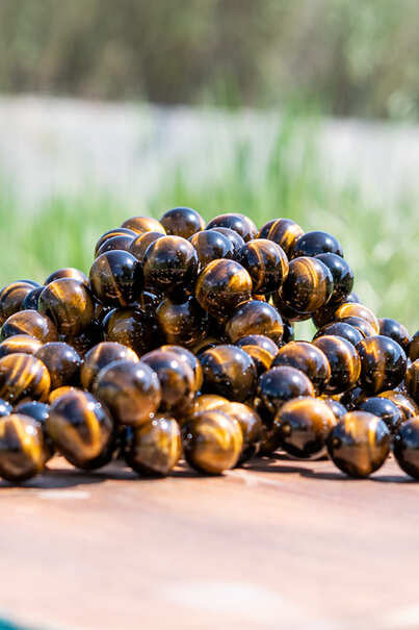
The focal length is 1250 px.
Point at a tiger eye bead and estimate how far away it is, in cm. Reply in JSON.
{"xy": [81, 429], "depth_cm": 15.5}
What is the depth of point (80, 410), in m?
0.15
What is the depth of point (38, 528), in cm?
13.9
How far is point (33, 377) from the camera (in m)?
0.17
